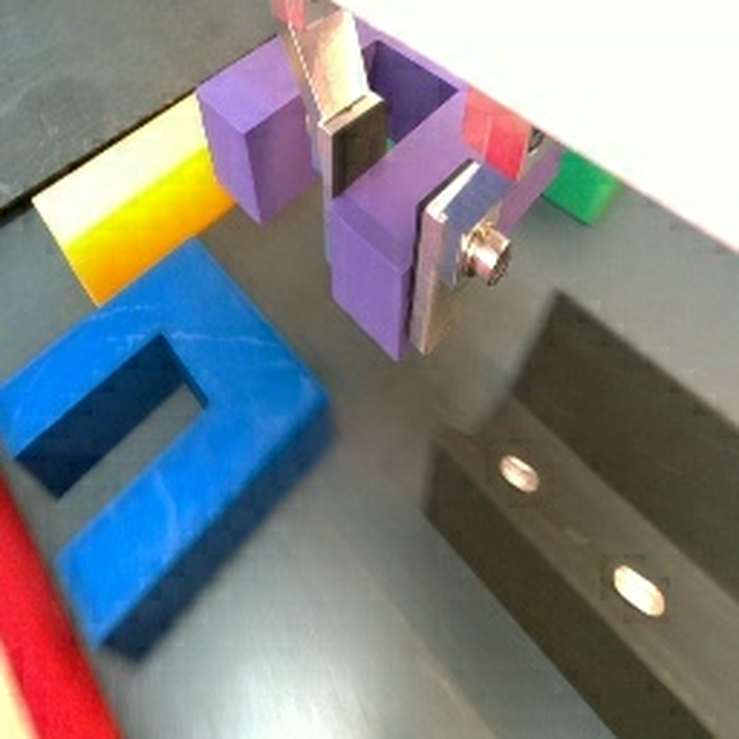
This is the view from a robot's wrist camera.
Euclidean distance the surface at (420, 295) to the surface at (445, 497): 2.4 inches
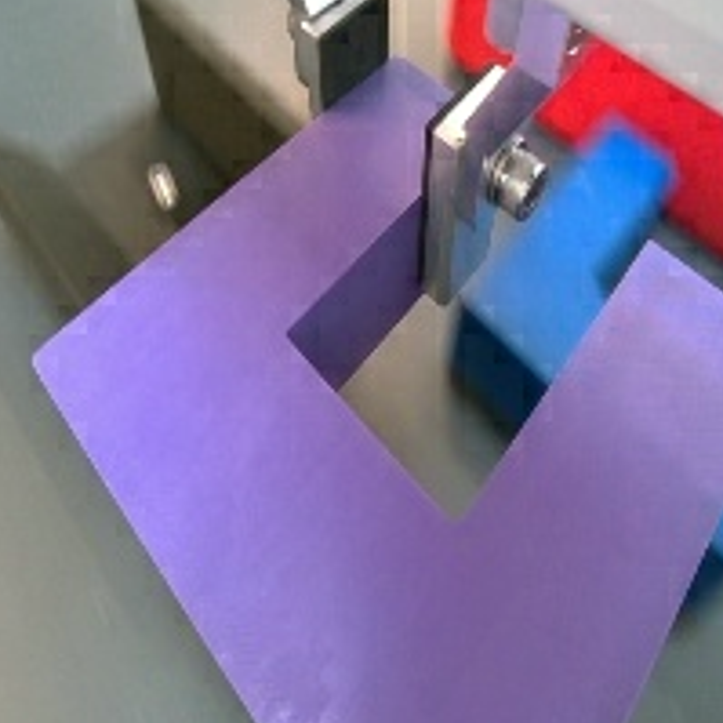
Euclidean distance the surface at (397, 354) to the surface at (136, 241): 4.3 inches
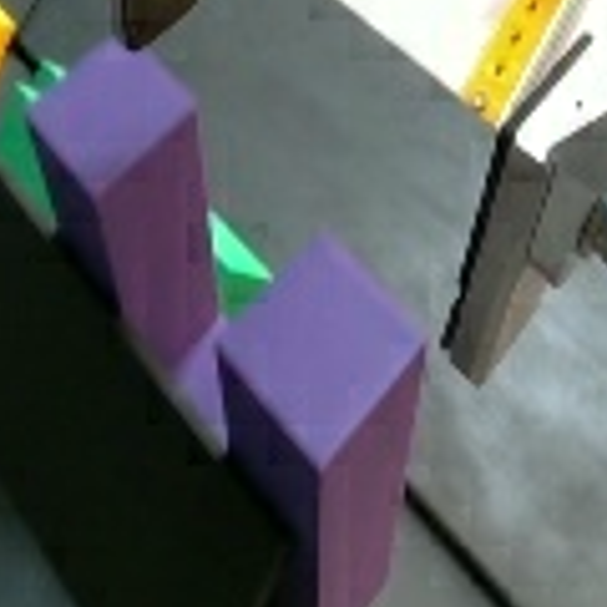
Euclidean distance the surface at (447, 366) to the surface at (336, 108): 6.4 inches
